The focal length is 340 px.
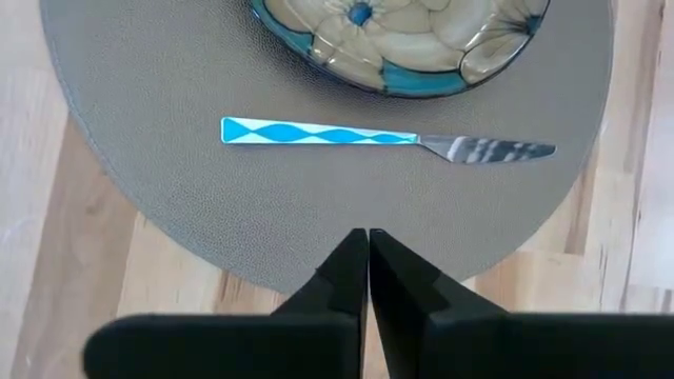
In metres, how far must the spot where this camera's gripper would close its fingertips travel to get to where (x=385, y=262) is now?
0.028

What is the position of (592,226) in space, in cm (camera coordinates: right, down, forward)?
(19.3, 2.8, 25.4)

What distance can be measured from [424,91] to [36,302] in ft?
0.801

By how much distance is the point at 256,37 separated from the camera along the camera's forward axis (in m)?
0.206

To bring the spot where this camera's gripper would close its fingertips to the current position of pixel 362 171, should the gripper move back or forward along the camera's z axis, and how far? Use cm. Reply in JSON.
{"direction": "forward", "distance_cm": 10.9}

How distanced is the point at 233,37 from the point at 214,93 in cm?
3.6

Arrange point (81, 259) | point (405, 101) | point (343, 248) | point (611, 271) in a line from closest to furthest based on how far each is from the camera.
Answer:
point (343, 248), point (81, 259), point (405, 101), point (611, 271)

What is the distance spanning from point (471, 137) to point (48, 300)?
0.885 ft

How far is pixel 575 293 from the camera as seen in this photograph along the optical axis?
25.0cm

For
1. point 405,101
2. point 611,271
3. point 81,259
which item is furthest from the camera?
point 611,271

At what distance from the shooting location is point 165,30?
196 millimetres

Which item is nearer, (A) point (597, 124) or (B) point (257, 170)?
(B) point (257, 170)

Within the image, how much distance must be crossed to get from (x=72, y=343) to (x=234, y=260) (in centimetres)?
9.5

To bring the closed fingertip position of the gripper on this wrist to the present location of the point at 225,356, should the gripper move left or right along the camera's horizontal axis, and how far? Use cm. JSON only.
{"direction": "left", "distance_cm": 2.2}

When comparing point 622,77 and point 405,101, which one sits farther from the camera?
point 622,77

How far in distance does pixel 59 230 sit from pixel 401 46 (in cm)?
22.4

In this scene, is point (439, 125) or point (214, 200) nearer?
point (214, 200)

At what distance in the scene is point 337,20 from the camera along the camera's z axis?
206mm

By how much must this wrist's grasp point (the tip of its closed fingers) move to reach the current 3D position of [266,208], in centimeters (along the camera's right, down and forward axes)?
(-5.2, -0.7, 9.7)

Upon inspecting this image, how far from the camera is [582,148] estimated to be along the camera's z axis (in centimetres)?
25.2

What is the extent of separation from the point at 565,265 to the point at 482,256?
0.069m

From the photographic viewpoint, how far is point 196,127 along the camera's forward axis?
0.198 m

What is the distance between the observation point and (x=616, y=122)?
26.0cm

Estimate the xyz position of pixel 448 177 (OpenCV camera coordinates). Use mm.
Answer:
(76, -8, 230)

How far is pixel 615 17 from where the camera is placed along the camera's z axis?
0.261 meters

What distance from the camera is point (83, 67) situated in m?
0.187

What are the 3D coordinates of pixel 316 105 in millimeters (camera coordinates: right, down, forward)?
(-12, -52, 213)
